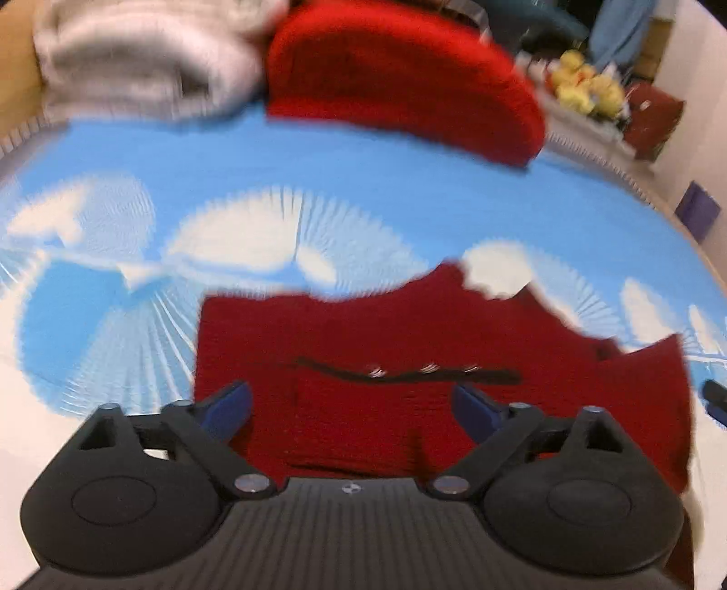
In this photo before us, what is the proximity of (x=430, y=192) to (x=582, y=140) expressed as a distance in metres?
1.119

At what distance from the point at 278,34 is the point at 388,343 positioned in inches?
22.25

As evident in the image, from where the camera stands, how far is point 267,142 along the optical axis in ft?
1.582

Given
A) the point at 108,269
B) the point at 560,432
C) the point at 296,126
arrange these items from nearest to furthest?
the point at 560,432
the point at 108,269
the point at 296,126

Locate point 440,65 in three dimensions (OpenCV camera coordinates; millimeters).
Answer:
(150, -412, 463)

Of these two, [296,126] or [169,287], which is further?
[296,126]

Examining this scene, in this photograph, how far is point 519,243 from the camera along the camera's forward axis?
1.443 ft

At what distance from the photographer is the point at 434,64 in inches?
18.24

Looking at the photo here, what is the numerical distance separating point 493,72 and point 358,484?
654mm

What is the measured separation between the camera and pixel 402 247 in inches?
14.53

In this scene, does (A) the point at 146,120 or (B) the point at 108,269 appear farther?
(A) the point at 146,120

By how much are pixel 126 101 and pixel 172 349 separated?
0.570 m

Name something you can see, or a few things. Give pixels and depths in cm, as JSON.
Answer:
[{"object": "small dark red knit garment", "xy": [408, 327], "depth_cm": 25.0}]

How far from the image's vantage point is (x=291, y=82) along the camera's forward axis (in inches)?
19.90

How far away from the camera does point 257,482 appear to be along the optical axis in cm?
6.1

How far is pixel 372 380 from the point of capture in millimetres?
215

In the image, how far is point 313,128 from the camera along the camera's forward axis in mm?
549

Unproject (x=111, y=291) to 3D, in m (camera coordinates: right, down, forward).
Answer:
(-0.219, -0.012, 0.250)
